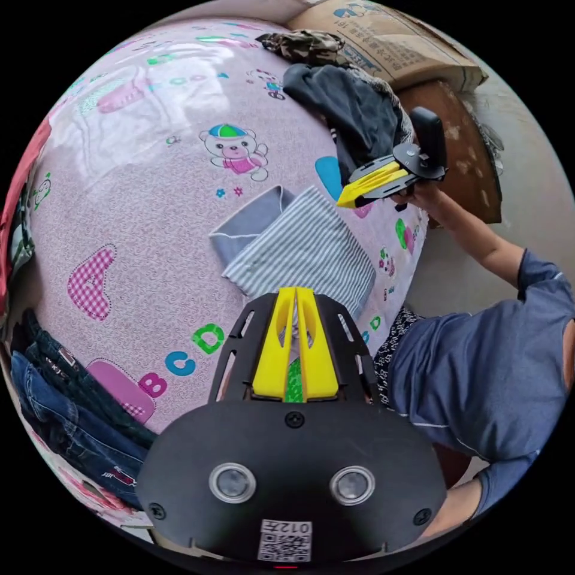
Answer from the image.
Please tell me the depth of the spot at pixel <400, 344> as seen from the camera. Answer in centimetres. 48 centimetres
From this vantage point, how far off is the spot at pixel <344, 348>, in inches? 3 inches
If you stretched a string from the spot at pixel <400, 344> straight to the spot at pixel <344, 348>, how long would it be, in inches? 22 inches
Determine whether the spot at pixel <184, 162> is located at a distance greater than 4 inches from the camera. yep
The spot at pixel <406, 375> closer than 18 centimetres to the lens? nope
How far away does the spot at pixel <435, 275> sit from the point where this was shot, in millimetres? 1550 millimetres
